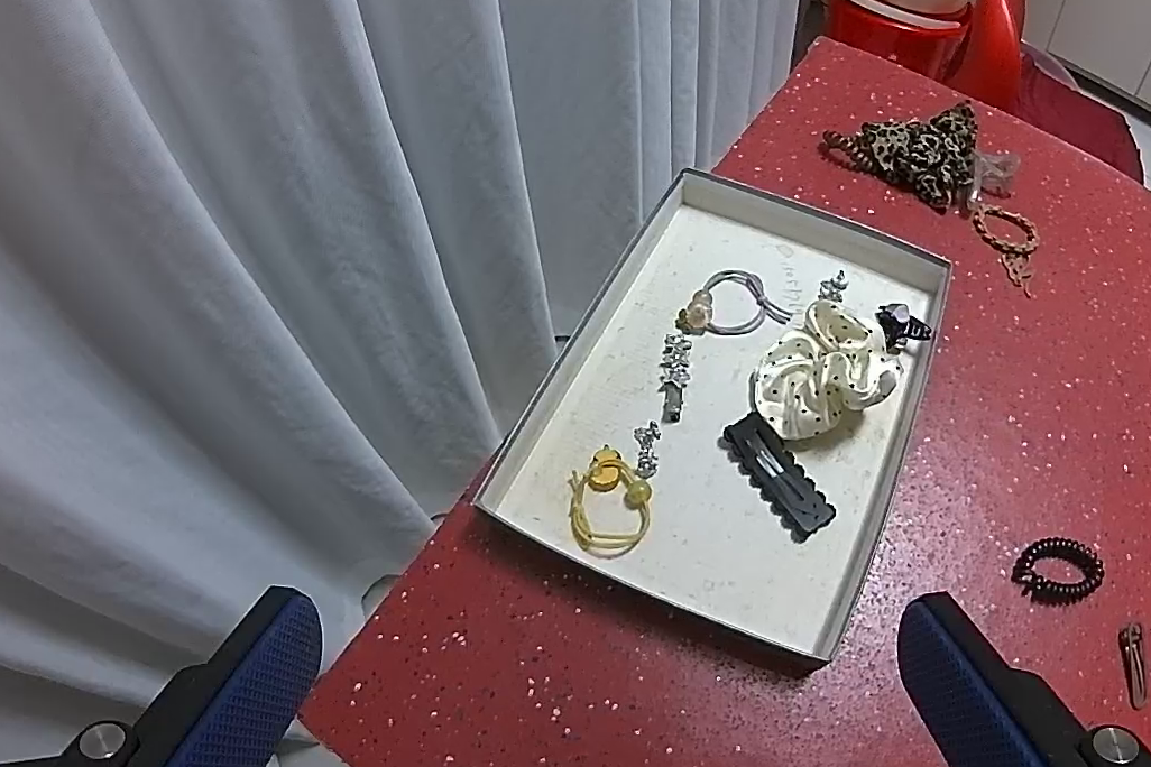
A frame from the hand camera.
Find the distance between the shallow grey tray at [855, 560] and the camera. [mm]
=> 362 millimetres
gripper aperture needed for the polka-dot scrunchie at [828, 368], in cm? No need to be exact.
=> 9 centimetres
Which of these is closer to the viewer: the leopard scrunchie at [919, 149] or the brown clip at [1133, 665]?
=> the brown clip
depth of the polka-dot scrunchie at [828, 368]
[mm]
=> 377 millimetres
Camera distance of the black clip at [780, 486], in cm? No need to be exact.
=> 38 centimetres
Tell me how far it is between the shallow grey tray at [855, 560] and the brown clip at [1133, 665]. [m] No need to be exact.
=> 0.21 metres
